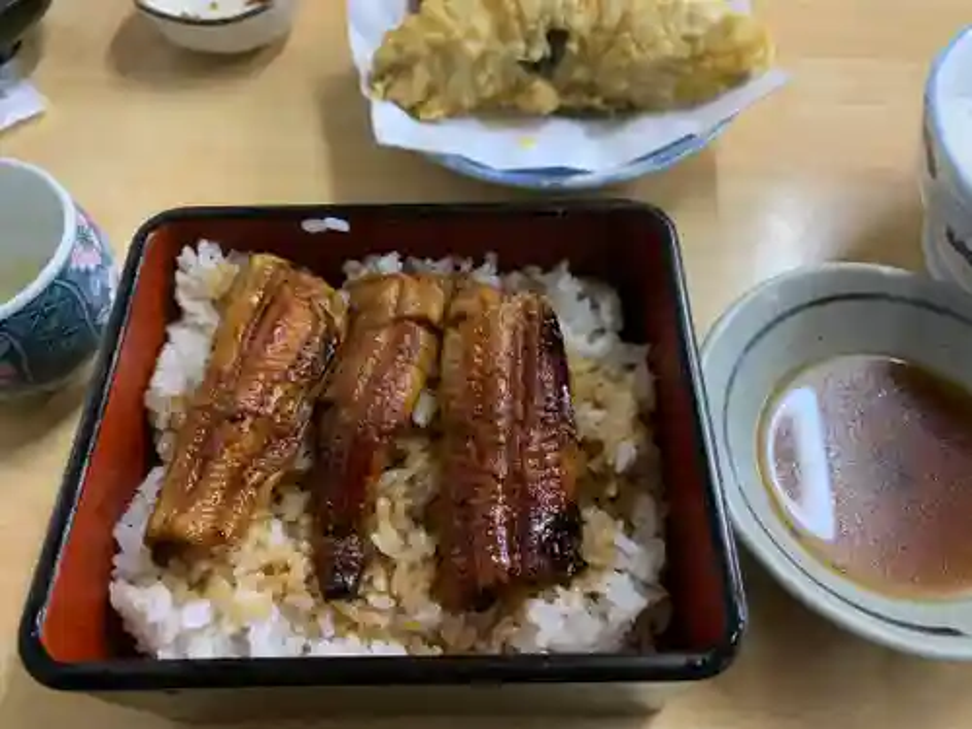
Could you work out the distance between point (630, 448) and point (708, 481) (cm)? Reply in plain English. -> Close to 3.5 cm.
Could you work out the distance between the white rice at (403, 564) and the grilled eel fillet at (504, 451) (cm)? Reply in plain English. -> Close to 3.5 cm.
Could you work out the distance between point (866, 179) and point (181, 339) (cm)? Reply in plain English. -> Close to 20.5 cm.
Of the white rice at (403, 564) and point (866, 179), which one is farther from the camera? Reply in plain English. -> Point (866, 179), I'd say.
Where along the depth axis is the grilled eel fillet at (504, 451), counting from the camera (cm)? Reply in plain English. -> It's about 41.2 cm away.
Checking: how far is point (708, 481) from my camera right now (cm)? Reply in plain English. -> Roughly 39.0 cm from the viewpoint.
What's the camera's distance to point (181, 339) (cm)? Reply in plain English. -> 44.8 cm or so.
